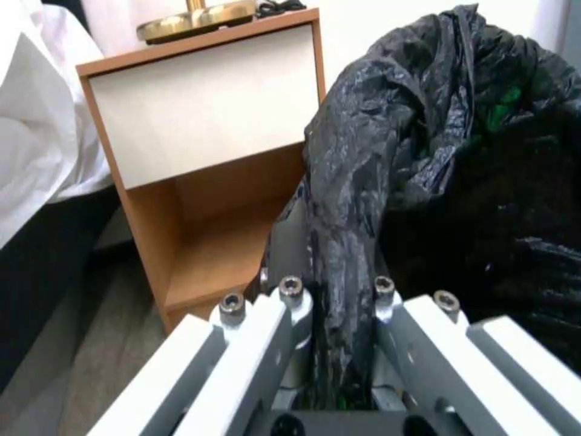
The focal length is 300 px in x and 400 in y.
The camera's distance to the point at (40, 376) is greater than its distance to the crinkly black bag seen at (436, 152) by 33.8 centimeters.
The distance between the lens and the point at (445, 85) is 16.0 centimeters.
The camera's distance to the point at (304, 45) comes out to 48.6 centimeters.
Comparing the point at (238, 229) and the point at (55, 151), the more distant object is the point at (238, 229).
